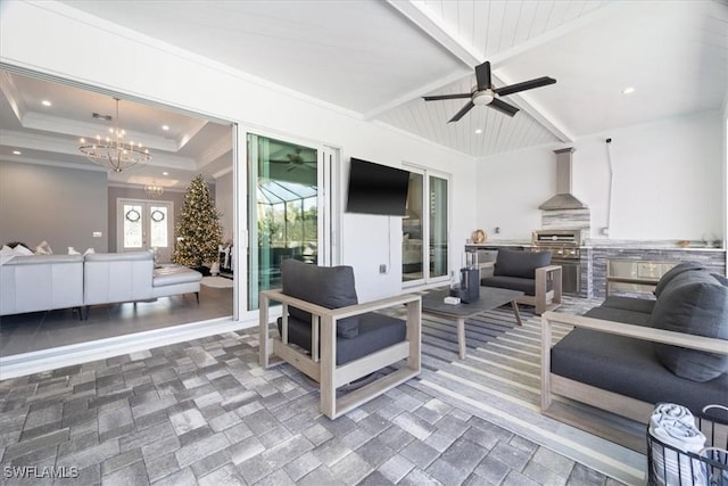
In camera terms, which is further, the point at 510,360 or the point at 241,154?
the point at 241,154

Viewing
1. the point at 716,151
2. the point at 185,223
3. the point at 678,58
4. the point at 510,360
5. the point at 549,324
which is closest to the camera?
the point at 549,324

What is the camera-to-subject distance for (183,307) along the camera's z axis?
4359 mm

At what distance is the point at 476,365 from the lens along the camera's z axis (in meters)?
2.53

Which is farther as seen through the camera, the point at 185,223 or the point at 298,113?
the point at 185,223

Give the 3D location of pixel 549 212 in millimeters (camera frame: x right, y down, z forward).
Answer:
(3811, -629, 6129)

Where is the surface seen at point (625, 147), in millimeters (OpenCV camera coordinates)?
(4596, -1682, 5266)

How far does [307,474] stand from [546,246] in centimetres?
595

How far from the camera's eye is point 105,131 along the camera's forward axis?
571cm

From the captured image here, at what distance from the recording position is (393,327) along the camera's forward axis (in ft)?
7.39

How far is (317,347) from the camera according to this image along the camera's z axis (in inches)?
78.0

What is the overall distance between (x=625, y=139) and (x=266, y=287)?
6.46 m

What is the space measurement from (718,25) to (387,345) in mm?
4018

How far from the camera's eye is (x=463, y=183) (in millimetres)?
7000

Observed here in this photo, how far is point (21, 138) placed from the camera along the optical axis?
555cm

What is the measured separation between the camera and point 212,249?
8.06 metres

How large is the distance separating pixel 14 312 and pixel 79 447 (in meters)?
2.89

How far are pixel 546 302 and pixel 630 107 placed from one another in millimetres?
3209

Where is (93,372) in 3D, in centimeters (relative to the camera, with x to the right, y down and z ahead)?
(-216, 103, 239)

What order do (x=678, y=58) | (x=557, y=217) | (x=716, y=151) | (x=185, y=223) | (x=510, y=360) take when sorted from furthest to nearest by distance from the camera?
(x=185, y=223) → (x=557, y=217) → (x=716, y=151) → (x=678, y=58) → (x=510, y=360)

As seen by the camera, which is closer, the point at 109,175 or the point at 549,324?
the point at 549,324

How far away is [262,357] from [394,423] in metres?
1.25

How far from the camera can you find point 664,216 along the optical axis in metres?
4.92
